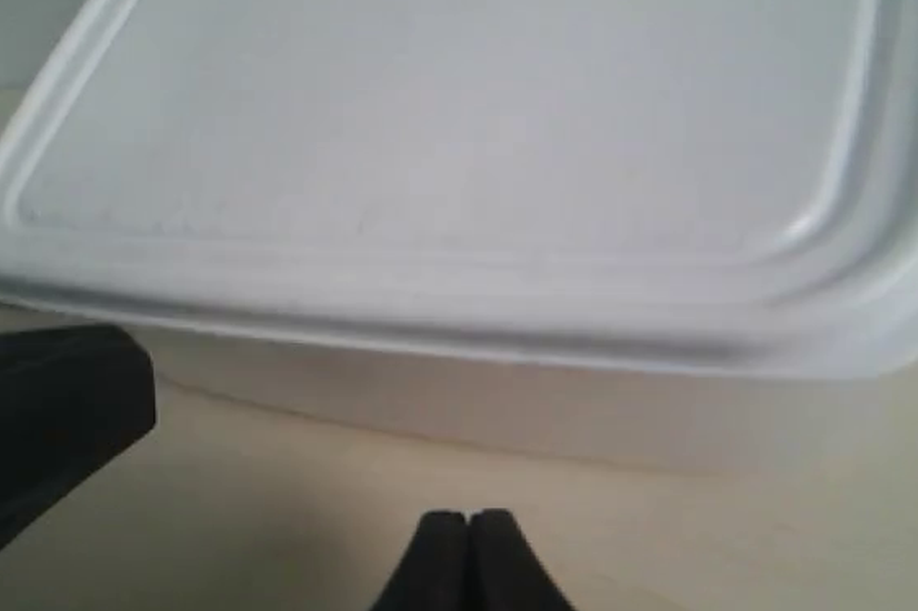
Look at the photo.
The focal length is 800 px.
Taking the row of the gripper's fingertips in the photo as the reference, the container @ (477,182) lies above it.
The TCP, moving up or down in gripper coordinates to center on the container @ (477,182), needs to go 5 cm up.
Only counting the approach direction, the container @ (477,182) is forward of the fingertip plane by 4 cm.
